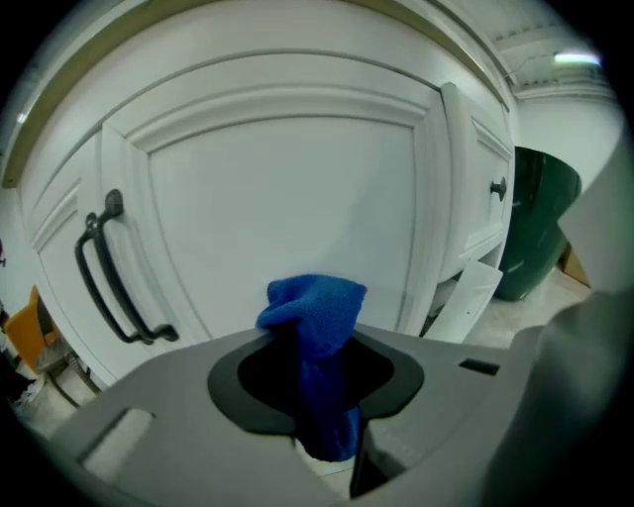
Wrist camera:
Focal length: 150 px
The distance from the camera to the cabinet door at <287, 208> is 4 in.
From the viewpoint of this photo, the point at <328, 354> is 3 in away.
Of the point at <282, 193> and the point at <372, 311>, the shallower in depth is the point at <282, 193>.
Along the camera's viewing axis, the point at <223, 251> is 3 in out.
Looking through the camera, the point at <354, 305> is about 3 in away.
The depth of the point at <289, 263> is 4 in.
